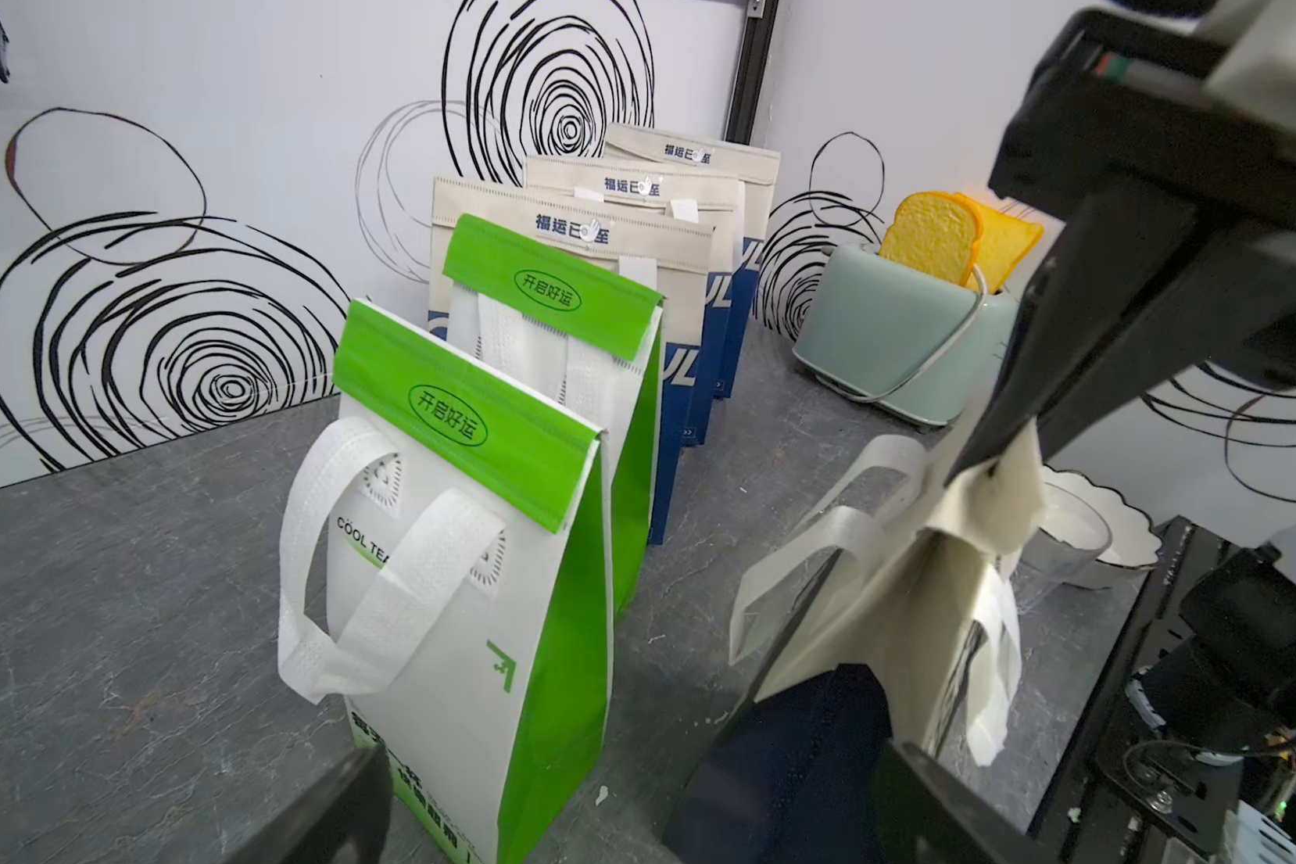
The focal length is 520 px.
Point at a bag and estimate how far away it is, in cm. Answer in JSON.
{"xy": [445, 480], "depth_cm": 18.5}
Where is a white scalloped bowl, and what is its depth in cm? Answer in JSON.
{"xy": [1128, 558], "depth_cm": 48.5}
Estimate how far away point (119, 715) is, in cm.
33.7
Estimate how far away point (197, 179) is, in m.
0.485
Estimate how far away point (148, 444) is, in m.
0.548
